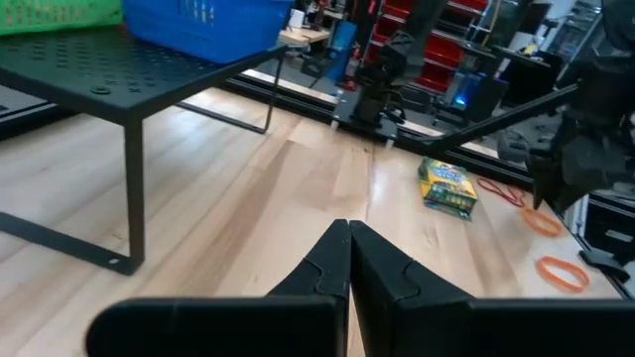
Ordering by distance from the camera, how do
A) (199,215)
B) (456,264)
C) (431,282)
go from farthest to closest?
(456,264) > (199,215) > (431,282)

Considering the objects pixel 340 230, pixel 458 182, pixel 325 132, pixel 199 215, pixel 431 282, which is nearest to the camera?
pixel 431 282

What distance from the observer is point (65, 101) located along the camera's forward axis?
175mm

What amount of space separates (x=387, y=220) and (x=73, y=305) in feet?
1.011

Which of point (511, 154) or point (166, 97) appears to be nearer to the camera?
point (166, 97)

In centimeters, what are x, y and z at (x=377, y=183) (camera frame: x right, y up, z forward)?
(8.3, -0.4, 46.4)

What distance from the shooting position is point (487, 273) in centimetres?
36.0

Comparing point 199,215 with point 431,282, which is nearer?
point 431,282

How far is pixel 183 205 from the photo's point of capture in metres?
0.319

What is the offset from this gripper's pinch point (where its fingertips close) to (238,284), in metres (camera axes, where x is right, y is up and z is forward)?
(-0.076, -0.065, 0.151)

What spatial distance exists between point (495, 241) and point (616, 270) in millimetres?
176

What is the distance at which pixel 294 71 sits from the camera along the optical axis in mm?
3092

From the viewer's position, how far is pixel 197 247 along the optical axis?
28.1cm

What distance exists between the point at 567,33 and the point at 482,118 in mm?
1270

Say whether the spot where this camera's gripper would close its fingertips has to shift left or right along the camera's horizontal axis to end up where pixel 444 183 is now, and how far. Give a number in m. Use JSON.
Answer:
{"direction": "right", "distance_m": 0.172}

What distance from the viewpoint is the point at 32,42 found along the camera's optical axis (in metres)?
0.209

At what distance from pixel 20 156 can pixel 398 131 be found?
0.544 metres

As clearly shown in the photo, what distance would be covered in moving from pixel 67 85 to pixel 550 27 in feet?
14.831

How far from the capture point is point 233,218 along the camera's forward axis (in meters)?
0.323

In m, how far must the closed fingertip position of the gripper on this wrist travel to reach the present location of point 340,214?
0.271

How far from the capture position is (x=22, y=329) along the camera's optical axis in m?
0.193

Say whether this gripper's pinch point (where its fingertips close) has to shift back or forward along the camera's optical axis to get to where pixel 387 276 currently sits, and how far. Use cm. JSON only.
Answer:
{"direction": "back", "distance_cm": 4.3}

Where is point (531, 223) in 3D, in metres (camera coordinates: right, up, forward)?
(0.327, -0.065, 0.493)

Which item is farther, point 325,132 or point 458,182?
point 325,132

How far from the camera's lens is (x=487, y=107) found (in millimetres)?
3537

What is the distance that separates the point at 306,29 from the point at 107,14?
189.1 centimetres

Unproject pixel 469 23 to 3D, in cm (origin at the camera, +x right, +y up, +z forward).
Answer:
(169.5, 179.2, 360.7)
